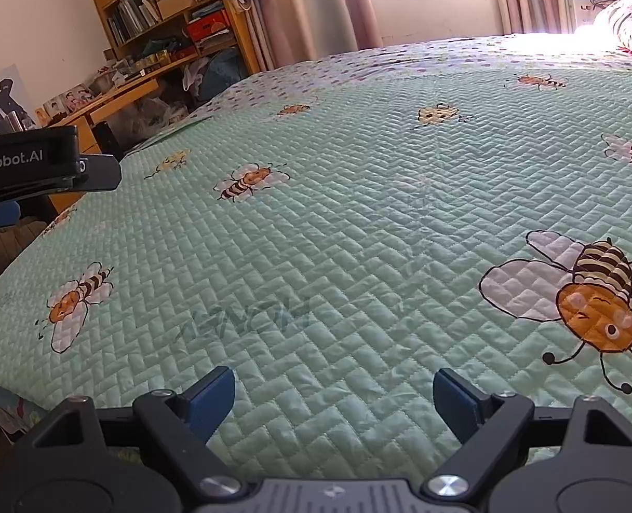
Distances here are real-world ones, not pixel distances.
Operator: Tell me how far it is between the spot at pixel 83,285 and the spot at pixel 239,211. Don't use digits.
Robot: ten inches
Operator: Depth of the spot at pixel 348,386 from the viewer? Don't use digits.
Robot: ten inches
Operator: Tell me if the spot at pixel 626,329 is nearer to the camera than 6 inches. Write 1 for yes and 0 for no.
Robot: 0
